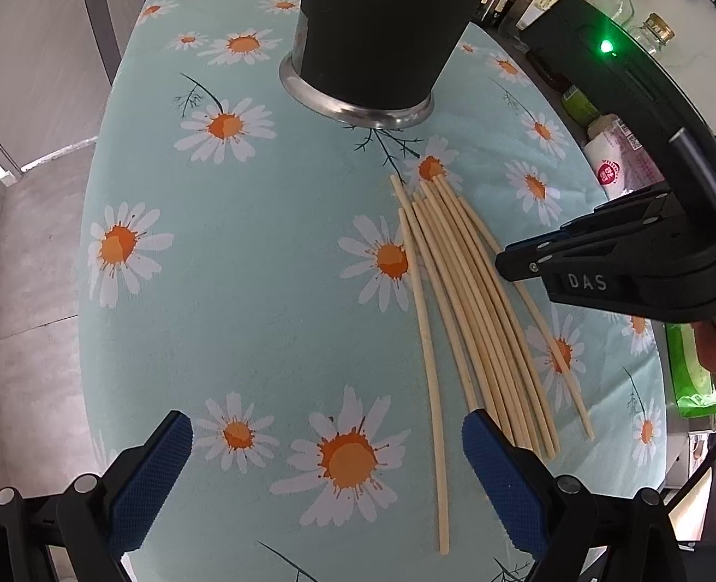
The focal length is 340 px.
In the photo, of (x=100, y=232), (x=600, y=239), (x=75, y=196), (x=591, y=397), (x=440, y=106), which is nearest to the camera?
(x=600, y=239)

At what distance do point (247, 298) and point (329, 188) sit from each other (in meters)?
0.08

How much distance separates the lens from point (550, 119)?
290mm

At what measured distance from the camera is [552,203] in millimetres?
241

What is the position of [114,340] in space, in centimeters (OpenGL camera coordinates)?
(-11.7, -2.2, -13.0)

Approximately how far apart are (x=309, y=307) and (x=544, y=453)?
0.557ft

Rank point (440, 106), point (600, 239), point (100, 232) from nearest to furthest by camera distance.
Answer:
point (600, 239)
point (100, 232)
point (440, 106)

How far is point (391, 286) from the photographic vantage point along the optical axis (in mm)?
176

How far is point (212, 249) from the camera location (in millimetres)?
157

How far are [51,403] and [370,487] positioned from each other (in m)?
1.20

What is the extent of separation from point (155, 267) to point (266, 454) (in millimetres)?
106

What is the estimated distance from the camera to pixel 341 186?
188 mm

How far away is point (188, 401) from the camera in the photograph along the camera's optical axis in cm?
13.2

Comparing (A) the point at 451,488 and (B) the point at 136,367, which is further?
(A) the point at 451,488

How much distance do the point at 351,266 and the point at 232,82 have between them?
0.538 feet

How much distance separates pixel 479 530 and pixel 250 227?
0.21 meters

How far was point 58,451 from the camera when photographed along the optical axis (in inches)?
26.63

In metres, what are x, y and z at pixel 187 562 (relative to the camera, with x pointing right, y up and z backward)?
(-0.079, -0.127, -0.105)

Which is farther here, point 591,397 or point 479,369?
point 591,397

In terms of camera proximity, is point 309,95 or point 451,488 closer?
point 451,488

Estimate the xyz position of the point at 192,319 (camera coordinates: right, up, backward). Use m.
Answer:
(-0.077, -0.012, -0.144)

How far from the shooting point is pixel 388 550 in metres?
0.13

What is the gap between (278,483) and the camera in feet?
0.43
